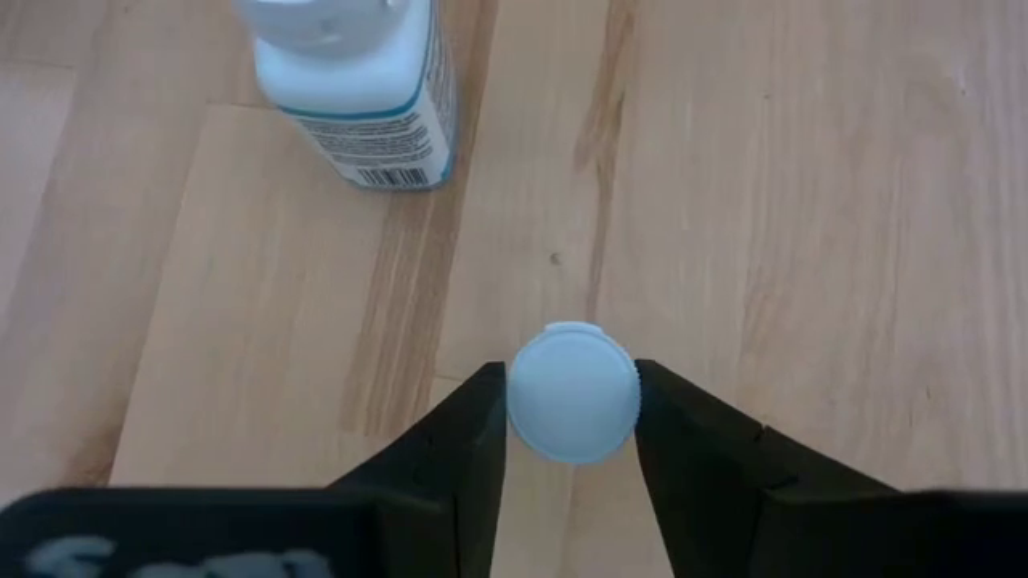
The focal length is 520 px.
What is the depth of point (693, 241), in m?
0.166
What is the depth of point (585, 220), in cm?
16.7
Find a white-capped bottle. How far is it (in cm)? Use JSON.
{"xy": [350, 55], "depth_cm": 10.6}
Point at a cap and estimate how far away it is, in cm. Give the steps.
Position in the image: (572, 378)
Edges: (574, 323), (574, 463)
Apparent size = 463 - 323 = 140 px
Physical size ≈ 2.6 cm
Depth = focal length × physical size / apparent size = 520 × 2.6 / 140 = 9.7 cm
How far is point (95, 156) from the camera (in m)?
0.174
